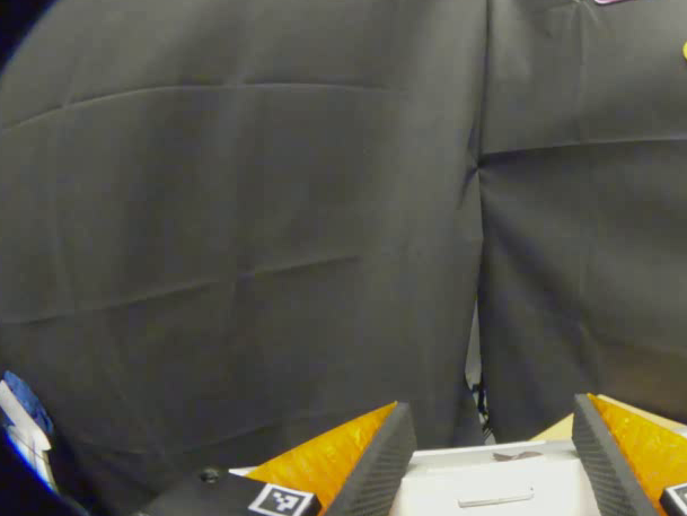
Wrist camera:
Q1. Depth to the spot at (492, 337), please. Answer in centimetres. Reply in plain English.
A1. Roughly 77.6 cm.

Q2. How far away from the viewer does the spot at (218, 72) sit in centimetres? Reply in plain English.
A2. About 55.2 cm.

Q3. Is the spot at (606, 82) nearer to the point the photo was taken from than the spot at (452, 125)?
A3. yes

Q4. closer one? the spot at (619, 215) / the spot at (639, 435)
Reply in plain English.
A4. I'd say the spot at (639, 435).

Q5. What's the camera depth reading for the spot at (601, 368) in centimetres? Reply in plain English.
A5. Approximately 49.5 cm.

